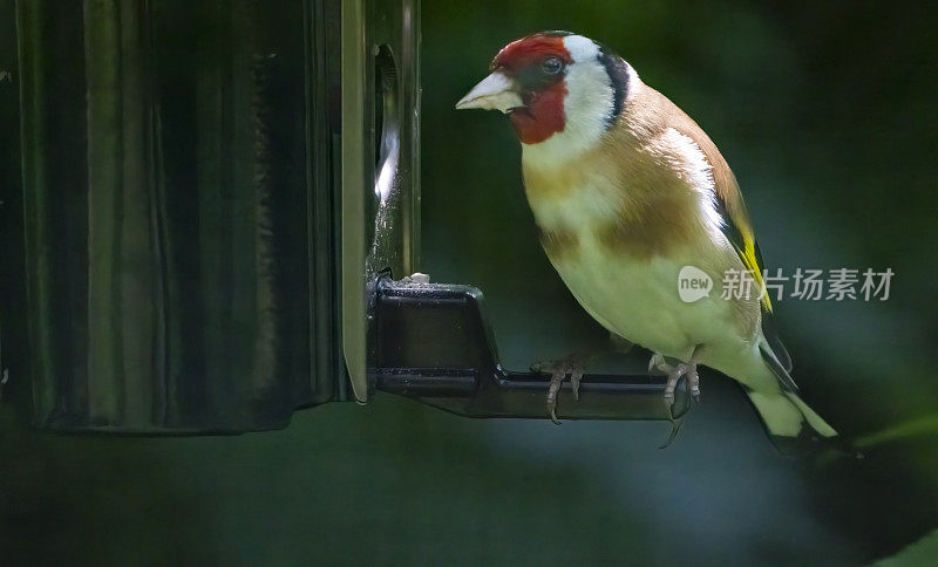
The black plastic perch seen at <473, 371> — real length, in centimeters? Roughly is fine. 7 centimeters
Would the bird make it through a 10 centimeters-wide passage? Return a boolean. true
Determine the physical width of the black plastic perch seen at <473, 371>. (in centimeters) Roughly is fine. 3 centimeters
